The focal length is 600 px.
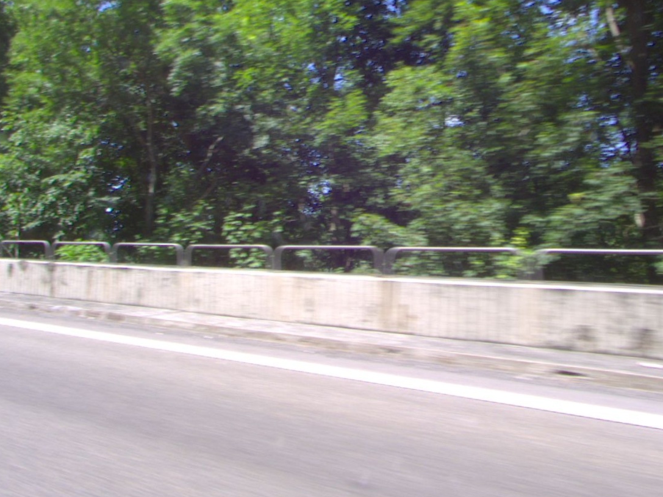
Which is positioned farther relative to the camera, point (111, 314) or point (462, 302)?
point (111, 314)

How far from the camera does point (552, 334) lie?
6.66 m

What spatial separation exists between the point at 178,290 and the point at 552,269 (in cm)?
752

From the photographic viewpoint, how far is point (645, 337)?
239 inches

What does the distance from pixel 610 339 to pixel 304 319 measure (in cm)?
417

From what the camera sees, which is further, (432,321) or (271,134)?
(271,134)

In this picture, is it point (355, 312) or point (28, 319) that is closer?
point (355, 312)

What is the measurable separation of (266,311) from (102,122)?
576 inches

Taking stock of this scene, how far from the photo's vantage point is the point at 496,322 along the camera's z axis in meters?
7.05

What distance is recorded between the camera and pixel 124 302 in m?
11.2

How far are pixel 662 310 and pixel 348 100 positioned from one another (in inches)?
463

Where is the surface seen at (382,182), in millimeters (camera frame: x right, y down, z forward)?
(1471, -1815, 17008)

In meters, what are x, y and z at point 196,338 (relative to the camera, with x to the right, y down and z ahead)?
(-1.85, 1.20, 8.49)

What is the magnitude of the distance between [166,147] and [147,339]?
12545 millimetres

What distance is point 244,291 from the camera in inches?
372

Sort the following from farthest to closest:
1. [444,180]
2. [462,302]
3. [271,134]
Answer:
[271,134], [444,180], [462,302]

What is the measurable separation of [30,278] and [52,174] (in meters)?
10.1

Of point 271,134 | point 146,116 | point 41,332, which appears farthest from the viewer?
point 146,116

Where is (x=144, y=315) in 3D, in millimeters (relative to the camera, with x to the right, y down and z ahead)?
(-2977, 1032, 9859)

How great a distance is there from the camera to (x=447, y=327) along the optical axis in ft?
24.4

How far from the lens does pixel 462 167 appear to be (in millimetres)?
12921

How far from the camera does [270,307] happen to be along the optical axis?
9142mm

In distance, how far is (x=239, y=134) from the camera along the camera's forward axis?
563 inches
